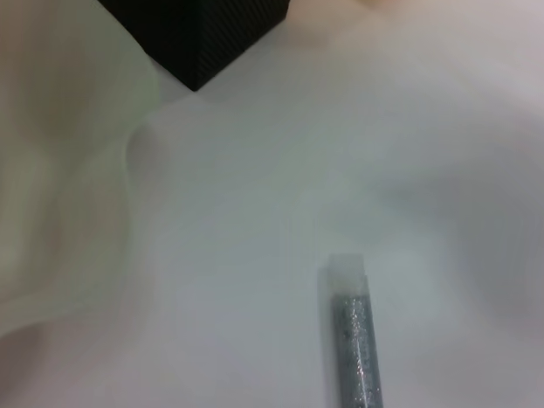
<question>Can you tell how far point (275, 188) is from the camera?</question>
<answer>About 0.249 m.</answer>
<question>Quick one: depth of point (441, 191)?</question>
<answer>About 0.261 m.</answer>
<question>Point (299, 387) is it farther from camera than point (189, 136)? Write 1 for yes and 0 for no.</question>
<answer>0</answer>
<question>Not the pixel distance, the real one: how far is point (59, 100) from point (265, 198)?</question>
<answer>About 0.099 m.</answer>
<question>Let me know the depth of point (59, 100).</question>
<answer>About 0.230 m.</answer>
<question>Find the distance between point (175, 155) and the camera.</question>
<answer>About 0.249 m.</answer>
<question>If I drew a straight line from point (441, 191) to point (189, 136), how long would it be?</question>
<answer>About 0.125 m.</answer>
